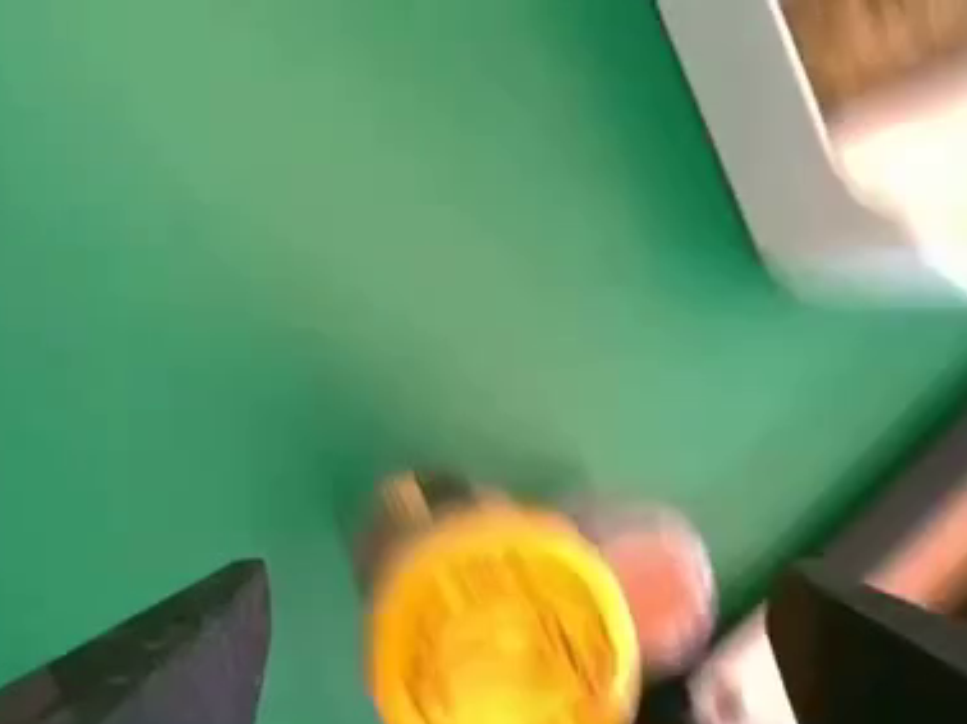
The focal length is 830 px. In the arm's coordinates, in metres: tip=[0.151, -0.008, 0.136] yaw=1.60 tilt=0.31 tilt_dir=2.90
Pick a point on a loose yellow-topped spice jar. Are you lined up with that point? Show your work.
Loose yellow-topped spice jar: at (502, 656)
Spot straight below the gripper: (481, 532)
Error right in the image: about 0.005 m
Error up in the image: about -0.025 m
Image right, in the arm's axes = (cos(yaw), sin(yaw)) = (cos(1.60), sin(1.60)) = (-0.029, 1.000)
Image up, in the arm's axes = (-sin(yaw), cos(yaw)) = (-1.000, -0.029)
Move = error right * image right + error up * image up = 0.005 * (-0.029, 1.000) + (-0.025) * (-1.000, -0.029) = (0.025, 0.006) m
Target = tip + move = (0.151, -0.008) + (0.025, 0.006) = (0.176, -0.002) m
Distance to move = sqrt(0.025^2 + 0.006^2) = 0.026 m
Lined up (within 0.02 m)? 0.026 >= 0.02, so no
